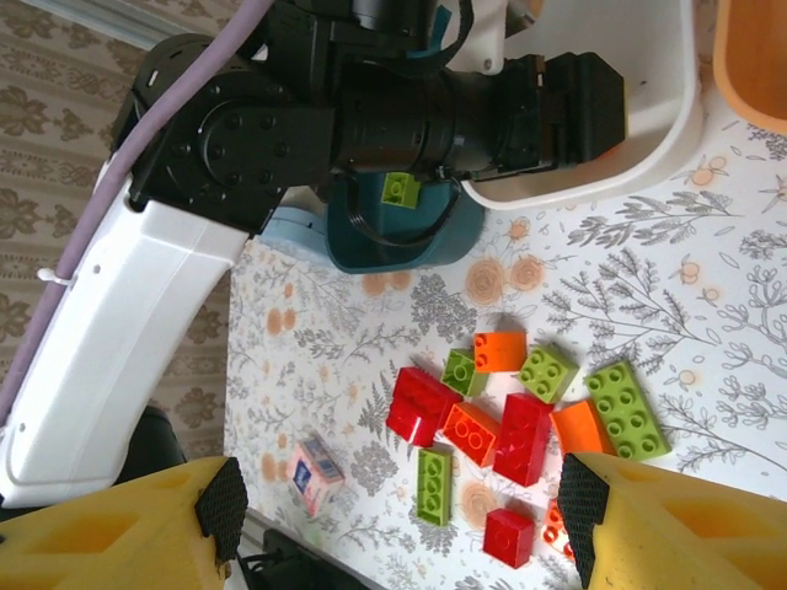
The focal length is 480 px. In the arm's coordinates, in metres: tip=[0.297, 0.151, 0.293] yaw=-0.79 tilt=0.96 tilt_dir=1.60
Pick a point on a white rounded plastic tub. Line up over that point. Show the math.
White rounded plastic tub: pixel (643, 37)
Going straight down, the gripper lands at: (736, 398)
Offset right in the picture ≈ -0.027 m
Offset up in the picture ≈ 0.247 m
Picture right, in the arm's axes = (cos(yaw), sin(yaw)) = (cos(-0.79), sin(-0.79)) = (0.704, -0.710)
Picture up, in the arm's axes = (-sin(yaw), cos(yaw)) = (0.710, 0.704)
Move = offset right × picture right + offset up × picture up = -0.027 × (0.704, -0.710) + 0.247 × (0.710, 0.704) = (0.156, 0.193) m
Goal = tip + move = (0.297, 0.151) + (0.156, 0.193) = (0.453, 0.344) m
Length of the move = √(0.156² + 0.193²) = 0.248 m
Lined up before moving (within 0.02 m)? 0.248 ≥ 0.02, so no
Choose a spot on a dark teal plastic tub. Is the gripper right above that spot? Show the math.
Dark teal plastic tub: pixel (353, 252)
Going straight down, the gripper lands at: (736, 398)
Offset right in the picture ≈ -0.305 m
Offset up in the picture ≈ 0.139 m
Picture right, in the arm's axes = (cos(yaw), sin(yaw)) = (cos(-0.79), sin(-0.79)) = (0.704, -0.710)
Picture up, in the arm's axes = (-sin(yaw), cos(yaw)) = (0.710, 0.704)
Move = offset right × picture right + offset up × picture up = -0.305 × (0.704, -0.710) + 0.139 × (0.710, 0.704) = (-0.116, 0.314) m
Goal = tip + move = (0.297, 0.151) + (-0.116, 0.314) = (0.181, 0.465) m
Length of the move = √((-0.116)² + 0.314²) = 0.335 m
Lined up (within 0.02 m)? 0.335 ≥ 0.02, so no
